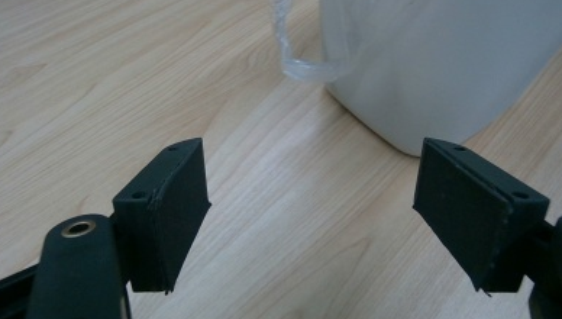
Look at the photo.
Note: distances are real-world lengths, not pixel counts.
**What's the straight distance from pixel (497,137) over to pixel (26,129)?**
It's about 31.4 cm.

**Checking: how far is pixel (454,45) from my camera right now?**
It's about 13.3 cm away.

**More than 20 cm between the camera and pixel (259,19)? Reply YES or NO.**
YES

